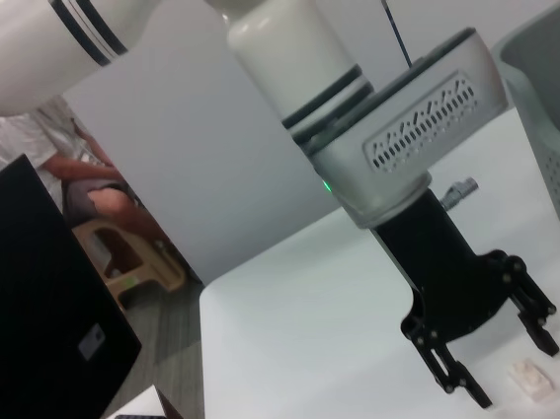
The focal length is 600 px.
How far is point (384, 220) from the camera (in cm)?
32.9
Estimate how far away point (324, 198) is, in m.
0.81
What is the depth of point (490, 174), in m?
0.66
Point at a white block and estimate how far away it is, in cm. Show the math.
Position in the image: (530, 379)
Edges: (522, 389), (543, 371)
Size in pixels = √((543 - 522)² + (389 - 371)²) = 28 px
Physical size ≈ 2.0 cm
Distance = focal length · physical size / size in pixels = 600 · 2.0 / 28 = 42.9 cm
